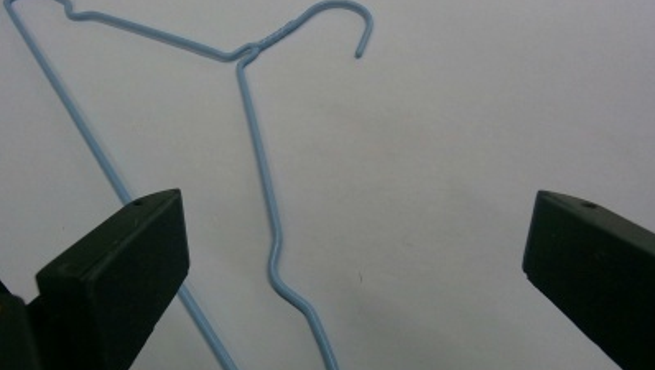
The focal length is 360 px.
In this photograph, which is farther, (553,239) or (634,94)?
(634,94)

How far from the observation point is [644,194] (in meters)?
0.18

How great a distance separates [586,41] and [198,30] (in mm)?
263

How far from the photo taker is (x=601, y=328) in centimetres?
7.4

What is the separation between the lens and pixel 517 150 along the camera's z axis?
193mm

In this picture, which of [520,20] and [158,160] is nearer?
[158,160]

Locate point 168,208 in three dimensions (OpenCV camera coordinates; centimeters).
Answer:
(-3.6, 0.5, 8.1)

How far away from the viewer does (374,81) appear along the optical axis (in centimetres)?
22.4

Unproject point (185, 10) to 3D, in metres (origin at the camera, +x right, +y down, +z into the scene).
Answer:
(-0.109, -0.133, 0.270)

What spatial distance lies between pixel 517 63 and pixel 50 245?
28.7 cm

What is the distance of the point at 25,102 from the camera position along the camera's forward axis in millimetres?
231

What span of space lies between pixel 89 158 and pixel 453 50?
0.771 feet

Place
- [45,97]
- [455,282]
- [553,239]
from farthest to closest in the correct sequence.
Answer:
[45,97]
[455,282]
[553,239]

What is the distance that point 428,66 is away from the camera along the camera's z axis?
0.747 feet

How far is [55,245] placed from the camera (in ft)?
0.59

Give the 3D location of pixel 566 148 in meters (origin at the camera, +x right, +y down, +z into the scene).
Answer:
(0.128, -0.019, 0.192)

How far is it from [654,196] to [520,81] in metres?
0.09

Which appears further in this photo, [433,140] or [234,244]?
[433,140]

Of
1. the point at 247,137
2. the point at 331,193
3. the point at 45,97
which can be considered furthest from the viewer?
the point at 45,97

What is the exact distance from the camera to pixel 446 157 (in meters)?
0.19

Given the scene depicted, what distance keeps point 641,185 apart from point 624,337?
0.15 metres

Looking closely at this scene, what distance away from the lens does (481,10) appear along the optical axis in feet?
0.83

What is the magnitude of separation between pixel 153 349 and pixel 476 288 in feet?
0.47
